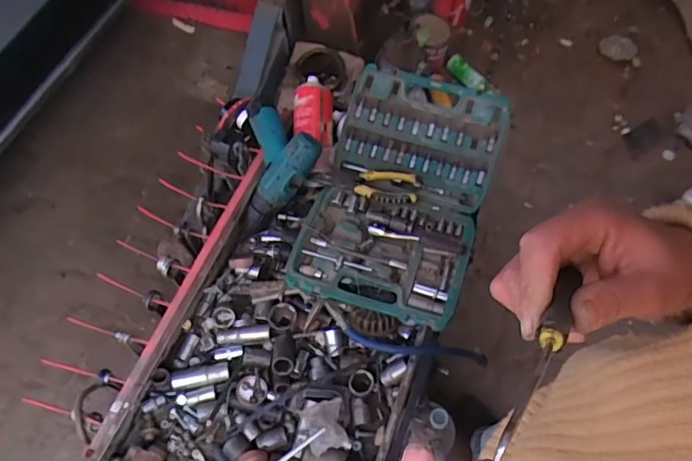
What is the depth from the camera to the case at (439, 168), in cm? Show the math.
Edge pixels: (433, 79), (362, 308)
Actual size across the view ≈ 36.0 cm
Size in the image = √((433 − 362)² + (308 − 79)²) = 240 px
Focal length ≈ 530 px
Distance = focal length × actual size ÷ size in the image = 530 × 36.0 ÷ 240 = 79.5 cm
